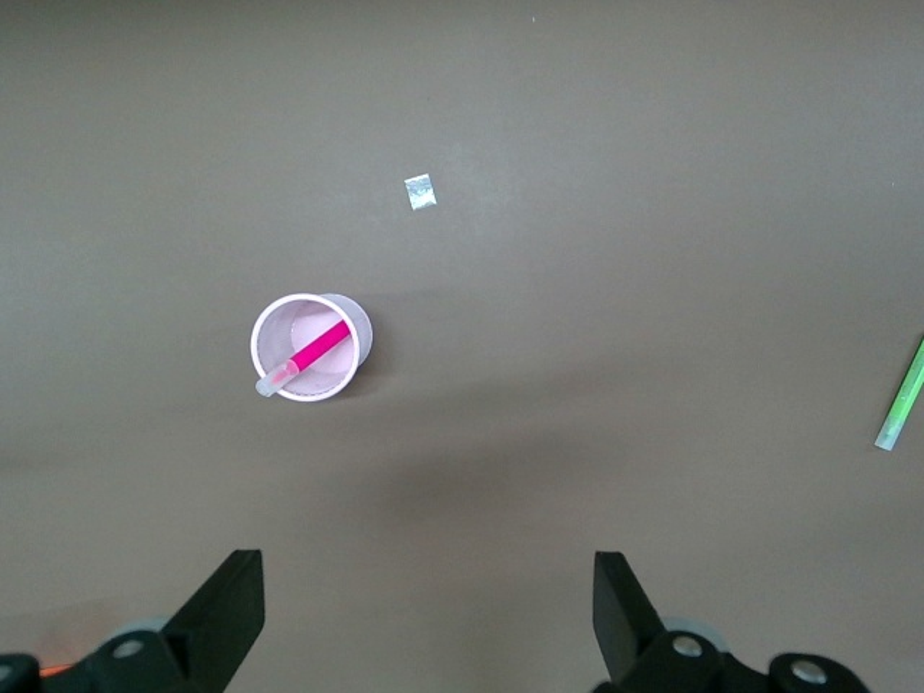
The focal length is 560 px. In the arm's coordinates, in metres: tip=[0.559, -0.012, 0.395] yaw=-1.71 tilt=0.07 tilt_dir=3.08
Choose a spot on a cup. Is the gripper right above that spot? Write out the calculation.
Cup: at (283, 318)
Going straight down, the gripper lands at: (453, 350)
Error right in the image ≈ -0.151 m
Error up in the image ≈ 0.041 m
Image right, in the arm's axes = (cos(yaw), sin(yaw)) = (cos(-1.71), sin(-1.71)) = (-0.139, -0.990)
Image up, in the arm's axes = (-sin(yaw), cos(yaw)) = (0.990, -0.139)
Move = error right * image right + error up * image up = -0.151 * (-0.139, -0.990) + 0.041 * (0.990, -0.139) = (0.062, 0.144) m
Goal = tip + move = (0.559, -0.012) + (0.062, 0.144) = (0.621, 0.132) m
Length of the move = sqrt(0.062^2 + 0.144^2) = 0.157 m
Lined up (within 0.02 m)? 0.157 >= 0.02, so no
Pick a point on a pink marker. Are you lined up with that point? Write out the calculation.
Pink marker: at (277, 378)
Going straight down, the gripper lands at: (453, 350)
Error right in the image ≈ -0.143 m
Error up in the image ≈ -0.004 m
Image right, in the arm's axes = (cos(yaw), sin(yaw)) = (cos(-1.71), sin(-1.71)) = (-0.139, -0.990)
Image up, in the arm's axes = (-sin(yaw), cos(yaw)) = (0.990, -0.139)
Move = error right * image right + error up * image up = -0.143 * (-0.139, -0.990) + (-0.004) * (0.990, -0.139) = (0.016, 0.142) m
Goal = tip + move = (0.559, -0.012) + (0.016, 0.142) = (0.575, 0.130) m
Length of the move = sqrt(0.016^2 + 0.142^2) = 0.143 m
Lined up (within 0.02 m)? 0.143 >= 0.02, so no
